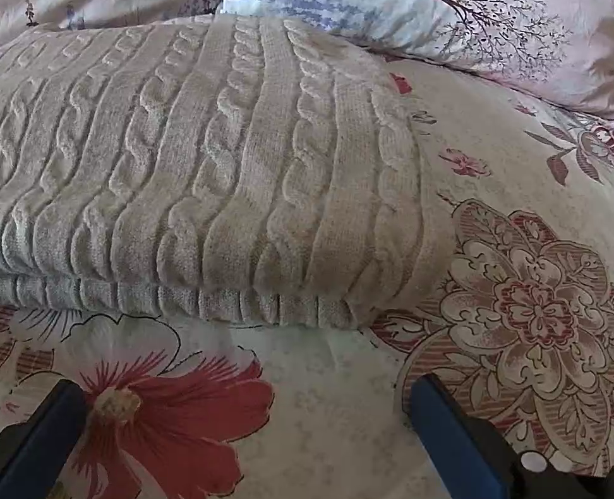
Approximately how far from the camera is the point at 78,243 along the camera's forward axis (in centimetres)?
9.4

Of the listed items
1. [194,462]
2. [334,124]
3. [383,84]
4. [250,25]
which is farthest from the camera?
[250,25]

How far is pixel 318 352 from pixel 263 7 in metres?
0.267

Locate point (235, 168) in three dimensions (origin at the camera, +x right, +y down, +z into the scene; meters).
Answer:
(-0.021, -0.024, 0.112)

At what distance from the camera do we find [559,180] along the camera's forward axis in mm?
212

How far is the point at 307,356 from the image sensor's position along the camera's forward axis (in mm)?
118

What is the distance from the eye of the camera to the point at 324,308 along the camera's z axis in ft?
0.372

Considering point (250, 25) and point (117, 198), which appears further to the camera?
point (250, 25)

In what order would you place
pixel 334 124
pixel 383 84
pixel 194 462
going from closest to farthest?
pixel 194 462 → pixel 334 124 → pixel 383 84

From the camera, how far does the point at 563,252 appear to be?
0.168 metres

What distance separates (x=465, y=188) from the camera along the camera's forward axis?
0.189m

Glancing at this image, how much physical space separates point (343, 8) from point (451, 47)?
0.302ft

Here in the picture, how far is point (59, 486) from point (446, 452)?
0.107 metres

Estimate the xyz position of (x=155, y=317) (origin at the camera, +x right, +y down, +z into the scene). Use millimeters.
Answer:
(-50, 22, 120)

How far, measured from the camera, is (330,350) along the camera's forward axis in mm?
120

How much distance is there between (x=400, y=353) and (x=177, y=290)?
0.073 meters

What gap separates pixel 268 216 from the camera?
10.1 cm

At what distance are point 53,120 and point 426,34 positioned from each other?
0.271 metres

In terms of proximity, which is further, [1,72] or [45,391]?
[1,72]

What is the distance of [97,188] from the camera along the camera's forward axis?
0.348ft

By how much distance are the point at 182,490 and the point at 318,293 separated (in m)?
0.065

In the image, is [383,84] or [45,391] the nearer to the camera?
[45,391]

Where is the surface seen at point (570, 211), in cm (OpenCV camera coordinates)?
(15.7, -2.4, 19.2)
